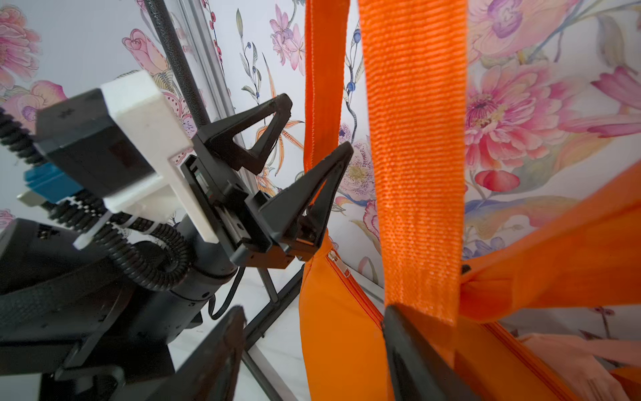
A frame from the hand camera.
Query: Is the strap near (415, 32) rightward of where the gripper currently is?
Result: Yep.
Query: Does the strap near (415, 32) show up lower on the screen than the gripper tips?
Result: Nope.
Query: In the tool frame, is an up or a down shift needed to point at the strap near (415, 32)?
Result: Up.
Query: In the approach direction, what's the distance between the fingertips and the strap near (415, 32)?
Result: Approx. 7 millimeters.
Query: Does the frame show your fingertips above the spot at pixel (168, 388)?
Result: Yep.
